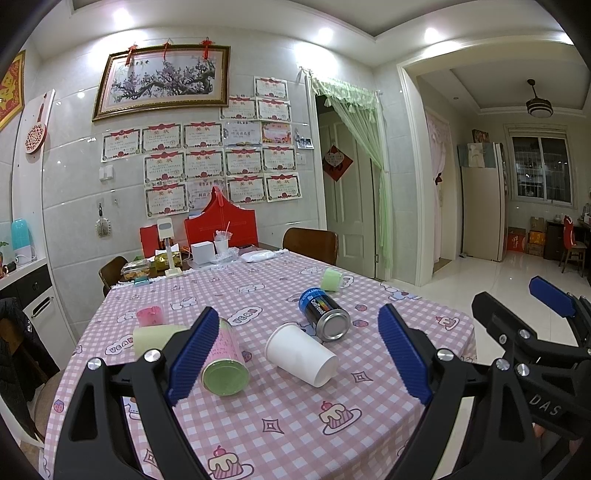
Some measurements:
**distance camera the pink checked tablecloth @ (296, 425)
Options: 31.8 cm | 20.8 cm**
20.8 cm

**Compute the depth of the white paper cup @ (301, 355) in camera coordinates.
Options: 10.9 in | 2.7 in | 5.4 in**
10.9 in

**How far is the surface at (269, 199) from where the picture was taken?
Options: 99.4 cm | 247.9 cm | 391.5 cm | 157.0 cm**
157.0 cm

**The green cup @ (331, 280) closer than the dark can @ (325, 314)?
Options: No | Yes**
No

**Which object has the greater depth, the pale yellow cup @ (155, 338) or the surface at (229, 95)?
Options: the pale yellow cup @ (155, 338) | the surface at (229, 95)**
the surface at (229, 95)

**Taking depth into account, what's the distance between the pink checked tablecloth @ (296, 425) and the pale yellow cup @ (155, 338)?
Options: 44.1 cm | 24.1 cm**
24.1 cm

